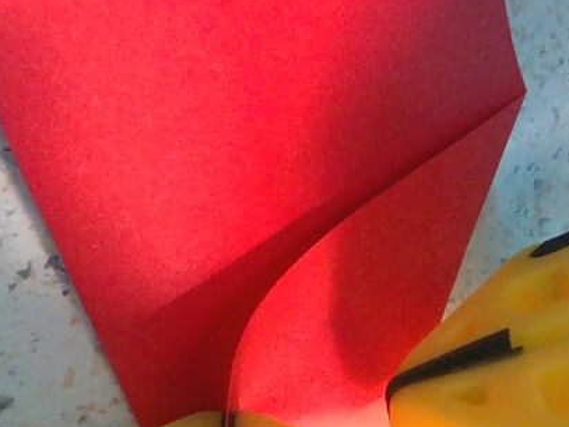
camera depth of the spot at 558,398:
8 cm
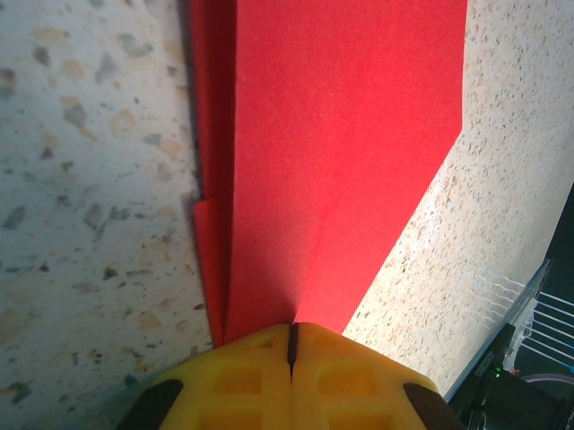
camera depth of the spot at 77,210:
5 cm
